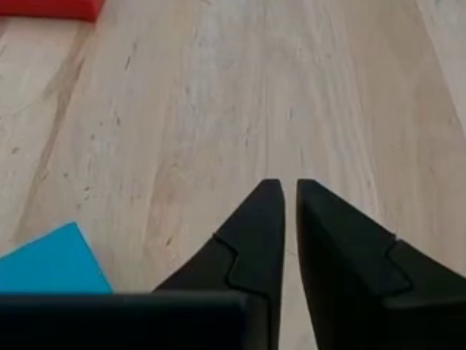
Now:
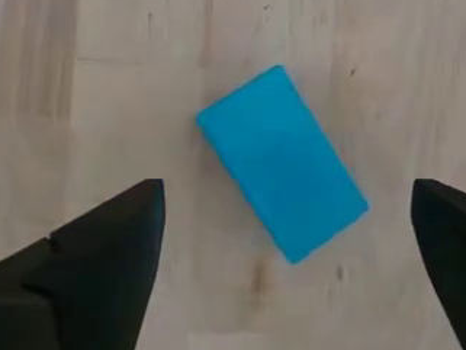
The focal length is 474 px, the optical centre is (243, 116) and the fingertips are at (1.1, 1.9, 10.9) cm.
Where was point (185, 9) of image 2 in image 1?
[10, 194]
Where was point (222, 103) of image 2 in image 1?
[9, 257]
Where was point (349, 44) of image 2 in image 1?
[164, 217]
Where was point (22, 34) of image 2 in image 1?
out of view
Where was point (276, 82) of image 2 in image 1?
[68, 236]
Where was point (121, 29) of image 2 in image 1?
out of view
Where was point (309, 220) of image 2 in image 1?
out of view
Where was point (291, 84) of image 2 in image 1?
[82, 237]
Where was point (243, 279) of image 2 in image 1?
out of view
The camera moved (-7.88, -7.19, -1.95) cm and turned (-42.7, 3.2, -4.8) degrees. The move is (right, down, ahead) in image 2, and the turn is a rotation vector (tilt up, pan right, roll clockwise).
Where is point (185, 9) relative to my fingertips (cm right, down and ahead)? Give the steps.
Same point in image 1: (10, 194)
Lens distortion: small
With the camera's turn undone = (10, 194) rotated by (42.7, -3.2, 4.8) degrees = (-67, -229)
Disparity in x = -67 - 185 = -252 px
Pixels from centre = -67 - 243 = -310 px
Depth = (focal length × move right - pixels from centre × move ahead) / disparity = (474 × (-7.88) - (-310) × (-1.95)) / (-252) = (-3735.12 - 604.5) / (-252) = -4339.62 / (-252) = 17.2 cm
Right of the camera = (x - centre x) × depth / focal length = (185 - 243) × 17.2 / 474 = -2.1 cm
Down from the camera = (y - centre y) × depth / focal length = (9 - 116) × 17.2 / 474 = -3.9 cm
From the fingertips = (right, down, depth) - fingertips = (-2.1, -3.9, 17.2) - (1.1, 1.9, 10.9) = (-3.2, -5.8, 6.3) cm
Would the fingertips close on that exact spot? no
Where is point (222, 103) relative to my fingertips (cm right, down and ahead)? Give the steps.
Same point in image 1: (9, 257)
Lens distortion: small
With the camera's turn undone = (9, 257) rotated by (42.7, -3.2, 4.8) degrees = (-44, -143)
Disparity in x = -44 - 222 = -266 px
Pixels from centre = -44 - 243 = -287 px
Depth = (focal length × move right - pixels from centre × move ahead) / disparity = (474 × (-7.88) - (-287) × (-1.95)) / (-266) = (-3735.12 - 559.65) / (-266) = -4294.77 / (-266) = 16.1 cm
Right of the camera = (x - centre x) × depth / focal length = (222 - 243) × 16.1 / 474 = -0.7 cm
Down from the camera = (y - centre y) × depth / focal length = (103 - 116) × 16.1 / 474 = -0.4 cm
From the fingertips = (right, down, depth) - fingertips = (-0.7, -0.4, 16.1) - (1.1, 1.9, 10.9) = (-1.8, -2.3, 5.2) cm
Would the fingertips close on that exact spot? no
